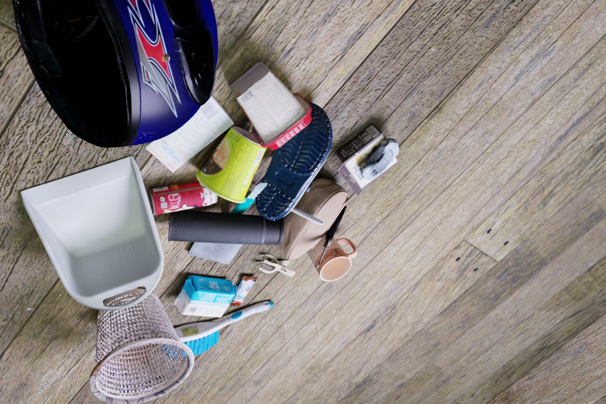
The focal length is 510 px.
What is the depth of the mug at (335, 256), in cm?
128.3
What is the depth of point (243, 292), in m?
1.31
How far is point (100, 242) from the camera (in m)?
0.94
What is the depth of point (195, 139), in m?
0.96
